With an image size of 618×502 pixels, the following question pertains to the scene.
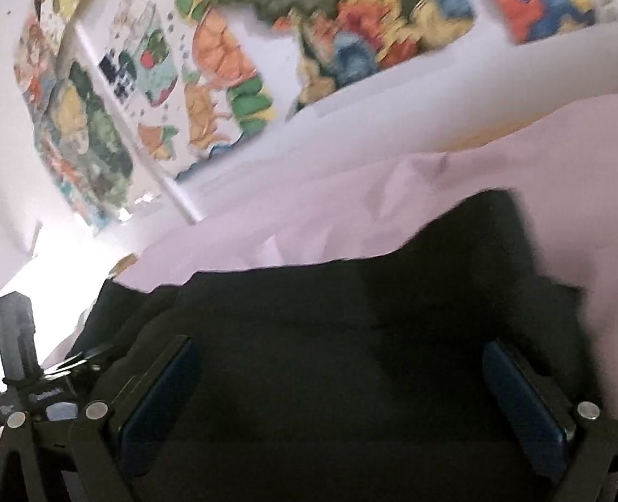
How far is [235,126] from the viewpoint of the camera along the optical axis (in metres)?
0.421

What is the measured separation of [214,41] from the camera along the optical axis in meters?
0.349

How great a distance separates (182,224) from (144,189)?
0.105 meters

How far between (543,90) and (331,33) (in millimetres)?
233

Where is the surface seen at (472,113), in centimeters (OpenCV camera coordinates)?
(17.1, -14.5, 30.0)

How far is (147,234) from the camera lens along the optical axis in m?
0.694

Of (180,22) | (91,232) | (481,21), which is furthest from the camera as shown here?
(91,232)

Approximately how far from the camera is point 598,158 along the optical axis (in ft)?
0.455

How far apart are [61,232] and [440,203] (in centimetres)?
125.6

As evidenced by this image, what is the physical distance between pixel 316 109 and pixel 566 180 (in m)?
0.292

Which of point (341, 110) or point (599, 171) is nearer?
point (599, 171)

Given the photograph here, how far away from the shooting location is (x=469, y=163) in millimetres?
249

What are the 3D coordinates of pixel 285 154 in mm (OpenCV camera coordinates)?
(-32, -127, 427)

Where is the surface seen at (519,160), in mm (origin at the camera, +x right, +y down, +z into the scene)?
(154, -67, 204)

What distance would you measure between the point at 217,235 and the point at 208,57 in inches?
9.26

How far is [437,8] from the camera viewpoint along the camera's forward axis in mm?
242

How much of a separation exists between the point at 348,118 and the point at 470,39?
167mm

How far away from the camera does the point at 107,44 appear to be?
1.307 ft

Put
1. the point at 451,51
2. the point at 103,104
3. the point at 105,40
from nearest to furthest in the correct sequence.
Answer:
the point at 451,51
the point at 105,40
the point at 103,104

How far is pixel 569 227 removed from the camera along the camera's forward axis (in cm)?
13.4

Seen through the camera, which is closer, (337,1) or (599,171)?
(599,171)

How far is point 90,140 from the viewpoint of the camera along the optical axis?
1.851ft

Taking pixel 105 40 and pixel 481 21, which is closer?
pixel 481 21
